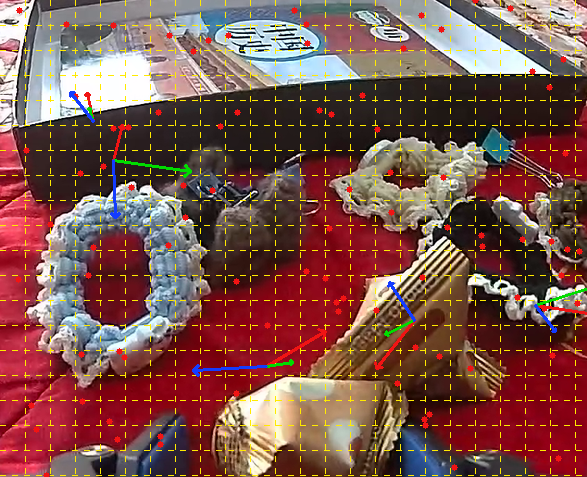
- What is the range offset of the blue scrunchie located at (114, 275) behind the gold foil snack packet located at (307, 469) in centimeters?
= 8.7
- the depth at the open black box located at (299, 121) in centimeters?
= 26.2
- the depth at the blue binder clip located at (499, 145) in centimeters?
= 30.0
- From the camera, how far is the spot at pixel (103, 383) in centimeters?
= 17.4
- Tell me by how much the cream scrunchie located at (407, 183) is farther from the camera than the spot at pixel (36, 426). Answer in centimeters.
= 10.5
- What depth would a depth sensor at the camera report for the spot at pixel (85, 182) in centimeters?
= 24.2
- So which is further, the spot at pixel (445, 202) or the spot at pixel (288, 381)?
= spot at pixel (445, 202)
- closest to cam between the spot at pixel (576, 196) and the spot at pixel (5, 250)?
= spot at pixel (5, 250)
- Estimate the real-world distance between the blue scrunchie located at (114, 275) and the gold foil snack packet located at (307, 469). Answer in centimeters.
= 11.8
